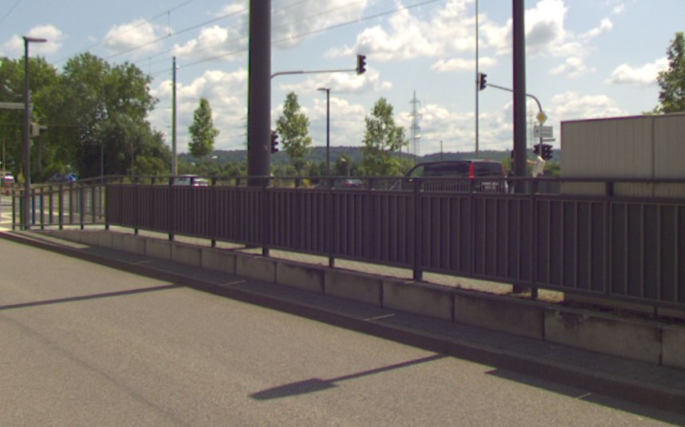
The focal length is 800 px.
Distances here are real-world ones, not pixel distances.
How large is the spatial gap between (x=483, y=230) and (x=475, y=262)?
295 mm

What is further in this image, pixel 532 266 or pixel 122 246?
pixel 122 246

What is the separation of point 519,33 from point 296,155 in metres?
59.5

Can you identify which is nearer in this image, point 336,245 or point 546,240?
point 546,240

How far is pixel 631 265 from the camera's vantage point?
18.3 feet

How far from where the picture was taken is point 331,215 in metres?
8.56

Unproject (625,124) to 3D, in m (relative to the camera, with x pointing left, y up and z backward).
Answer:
(-2.04, 0.62, -5.66)

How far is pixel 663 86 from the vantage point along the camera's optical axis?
39.0 meters

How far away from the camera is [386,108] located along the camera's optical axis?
57628mm

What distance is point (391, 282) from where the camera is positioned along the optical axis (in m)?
7.66

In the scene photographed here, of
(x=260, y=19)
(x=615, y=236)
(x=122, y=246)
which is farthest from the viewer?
(x=122, y=246)

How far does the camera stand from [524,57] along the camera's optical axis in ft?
21.7

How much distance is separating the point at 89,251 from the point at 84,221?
1208 mm

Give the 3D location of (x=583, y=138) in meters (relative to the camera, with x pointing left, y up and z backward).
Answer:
(-1.81, 0.55, -5.95)

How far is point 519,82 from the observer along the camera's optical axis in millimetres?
6578

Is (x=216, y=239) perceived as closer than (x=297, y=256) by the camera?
No

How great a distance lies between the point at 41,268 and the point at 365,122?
4527 cm

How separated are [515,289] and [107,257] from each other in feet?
27.5

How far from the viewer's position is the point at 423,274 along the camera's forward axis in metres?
7.38

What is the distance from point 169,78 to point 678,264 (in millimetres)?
75050

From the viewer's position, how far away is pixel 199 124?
243 feet

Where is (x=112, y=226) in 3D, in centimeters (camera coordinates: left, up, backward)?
(402, -21, -1406)

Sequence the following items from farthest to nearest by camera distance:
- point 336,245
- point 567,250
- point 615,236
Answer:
1. point 336,245
2. point 567,250
3. point 615,236
